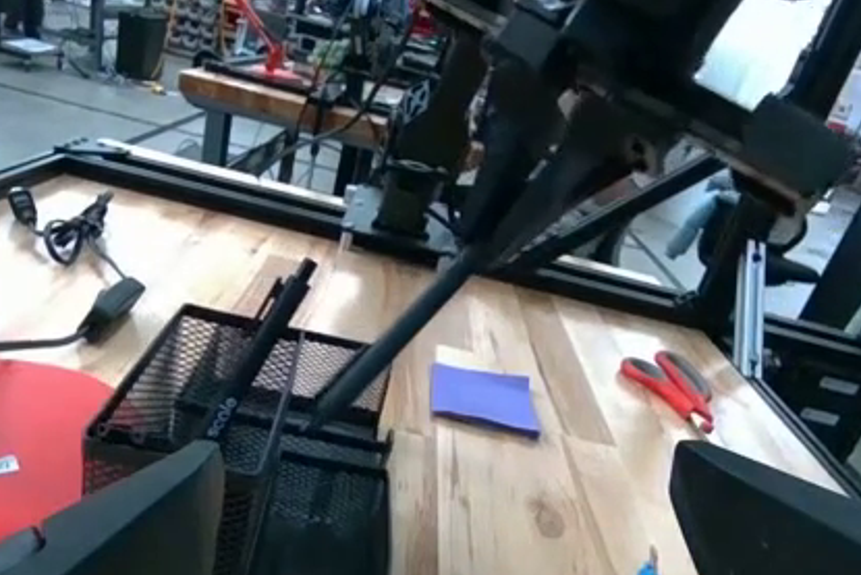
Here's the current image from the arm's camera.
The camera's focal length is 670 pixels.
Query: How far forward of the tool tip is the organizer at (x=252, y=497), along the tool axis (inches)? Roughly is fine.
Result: 3 inches
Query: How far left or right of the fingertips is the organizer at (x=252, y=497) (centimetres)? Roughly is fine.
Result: left by 6 centimetres
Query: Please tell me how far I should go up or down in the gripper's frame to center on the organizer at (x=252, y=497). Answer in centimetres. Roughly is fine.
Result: down by 6 centimetres
